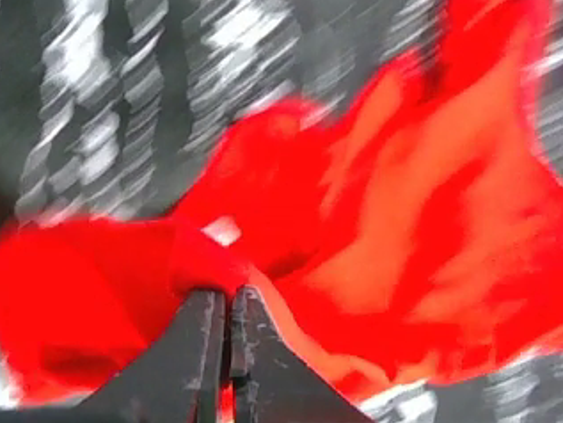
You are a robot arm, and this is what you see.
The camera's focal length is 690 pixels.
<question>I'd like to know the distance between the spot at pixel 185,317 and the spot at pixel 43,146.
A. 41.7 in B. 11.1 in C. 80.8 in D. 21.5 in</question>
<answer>B</answer>
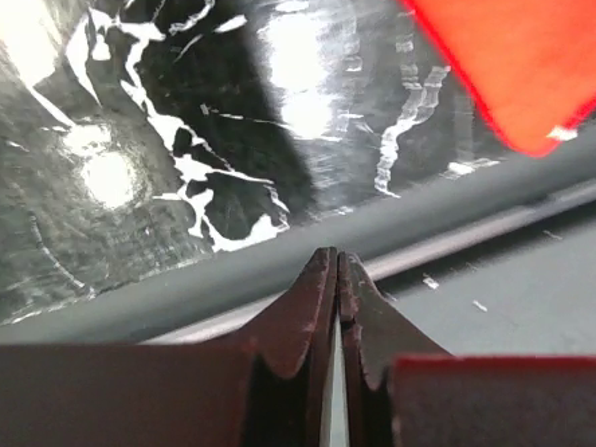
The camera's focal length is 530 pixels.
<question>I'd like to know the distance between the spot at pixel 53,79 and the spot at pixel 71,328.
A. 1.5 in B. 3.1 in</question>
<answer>B</answer>
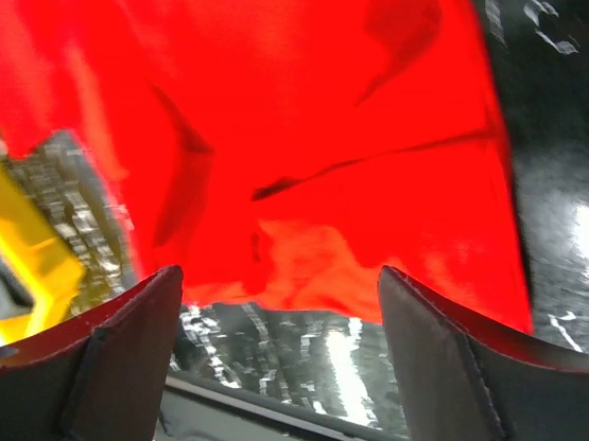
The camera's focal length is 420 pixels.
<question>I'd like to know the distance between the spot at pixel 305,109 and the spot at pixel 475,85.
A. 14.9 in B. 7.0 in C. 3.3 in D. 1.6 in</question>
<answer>C</answer>
